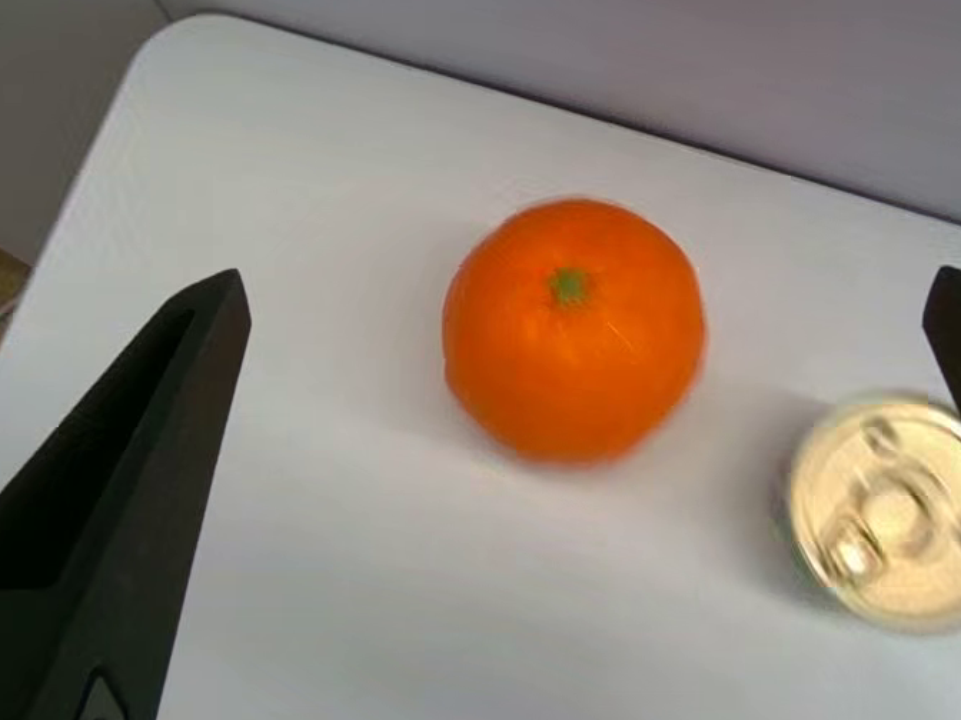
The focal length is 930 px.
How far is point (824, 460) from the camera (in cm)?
26.6
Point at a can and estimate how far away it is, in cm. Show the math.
Location: (901, 515)
Edges: (846, 405), (936, 629)
Span in pixels = sqrt((936 - 846)^2 + (629 - 405)^2) = 241 px
Actual span ≈ 6.6 cm
Distance = focal length * actual span / span in pixels = 930 * 6.6 / 241 = 25.5 cm
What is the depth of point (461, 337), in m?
0.25
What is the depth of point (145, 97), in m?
0.33
